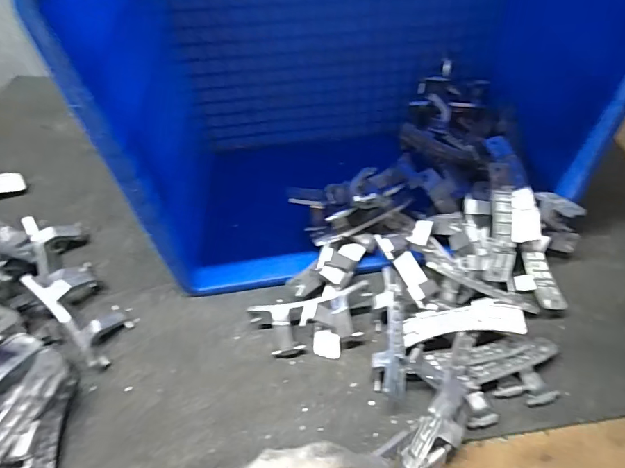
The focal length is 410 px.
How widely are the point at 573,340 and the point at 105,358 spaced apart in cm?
57.5

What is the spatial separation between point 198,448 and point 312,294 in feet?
0.659

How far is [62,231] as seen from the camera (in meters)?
0.628

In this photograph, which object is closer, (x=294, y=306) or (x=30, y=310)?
(x=294, y=306)

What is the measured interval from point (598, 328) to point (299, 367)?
1.258ft

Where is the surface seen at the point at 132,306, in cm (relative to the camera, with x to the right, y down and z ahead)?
(-23.2, 9.1, 58.7)

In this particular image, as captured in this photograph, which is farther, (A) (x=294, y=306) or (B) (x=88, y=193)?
(B) (x=88, y=193)

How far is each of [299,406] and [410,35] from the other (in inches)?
21.33

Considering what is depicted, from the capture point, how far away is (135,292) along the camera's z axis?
60.5cm

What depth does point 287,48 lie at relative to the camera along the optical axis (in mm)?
605

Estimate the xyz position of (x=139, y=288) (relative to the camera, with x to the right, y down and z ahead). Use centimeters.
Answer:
(-23.5, 7.2, 61.2)

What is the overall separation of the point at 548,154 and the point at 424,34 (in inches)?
10.50

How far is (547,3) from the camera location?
1.618ft

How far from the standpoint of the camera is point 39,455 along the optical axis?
1.494 ft

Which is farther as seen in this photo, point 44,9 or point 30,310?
point 30,310

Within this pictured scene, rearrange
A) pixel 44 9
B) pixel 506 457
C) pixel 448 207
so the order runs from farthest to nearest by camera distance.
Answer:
pixel 448 207 → pixel 506 457 → pixel 44 9

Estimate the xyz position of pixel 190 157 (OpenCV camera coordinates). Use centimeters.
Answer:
(-17.6, -11.7, 62.1)

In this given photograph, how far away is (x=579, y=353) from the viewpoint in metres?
0.490

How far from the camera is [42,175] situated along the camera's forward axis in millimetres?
745

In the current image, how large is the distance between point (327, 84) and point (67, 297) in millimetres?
476

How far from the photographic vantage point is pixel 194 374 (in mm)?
527

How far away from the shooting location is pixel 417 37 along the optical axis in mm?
604

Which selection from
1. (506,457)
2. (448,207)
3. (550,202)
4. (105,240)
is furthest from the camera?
(105,240)
